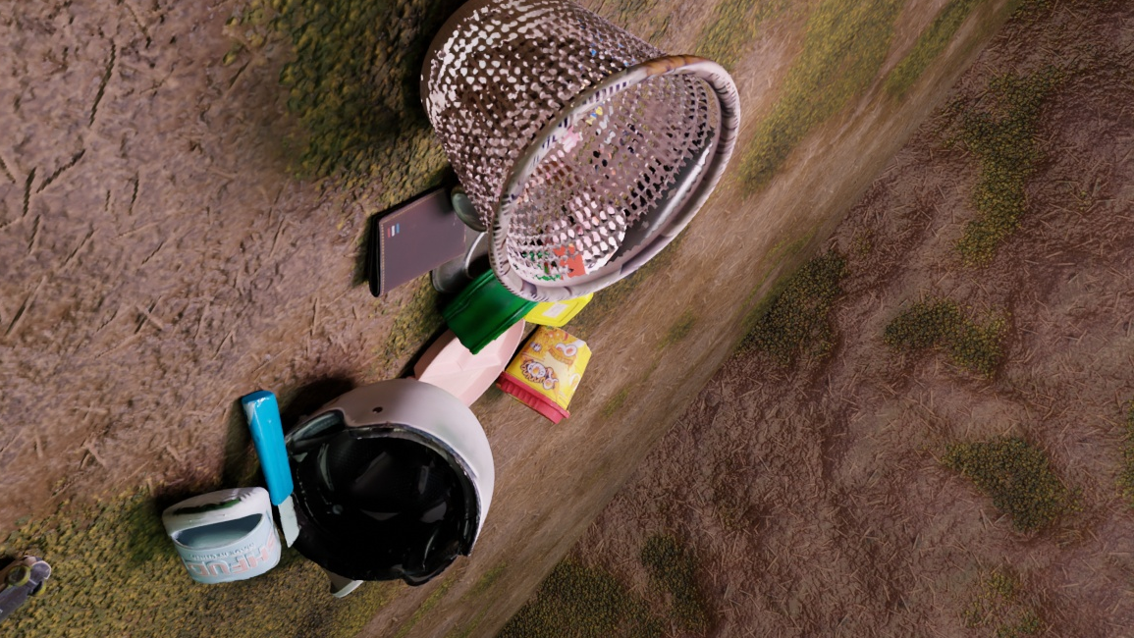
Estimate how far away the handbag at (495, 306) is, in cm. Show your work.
Edges: (471, 353), (531, 300)
Real size parallel to the image plane: about 9.3 cm
Size in the image = sqrt((531 - 471)^2 + (353 - 300)^2) = 80 px
Focal length: about 900 px
Depth = focal length * real size / size in the image = 900 * 9.3 / 80 = 104.6 cm
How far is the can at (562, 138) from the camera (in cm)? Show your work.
Edges: (463, 223), (566, 125)
Real size parallel to the image plane: about 14.1 cm
Size in the image = sqrt((566 - 463)^2 + (223 - 125)^2) = 142 px
Depth = focal length * real size / size in the image = 900 * 14.1 / 142 = 89.4 cm
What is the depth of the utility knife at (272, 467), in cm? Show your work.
Edges: (253, 392), (297, 536)
Real size parallel to the image plane: about 15.5 cm
Size in the image = sqrt((297 - 253)^2 + (536 - 392)^2) = 151 px
Depth = focal length * real size / size in the image = 900 * 15.5 / 151 = 92.4 cm
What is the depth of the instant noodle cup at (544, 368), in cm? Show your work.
Edges: (573, 335), (529, 406)
Real size parallel to the image plane: about 12.7 cm
Size in the image = sqrt((573 - 529)^2 + (406 - 335)^2) = 84 px
Depth = focal length * real size / size in the image = 900 * 12.7 / 84 = 136.1 cm
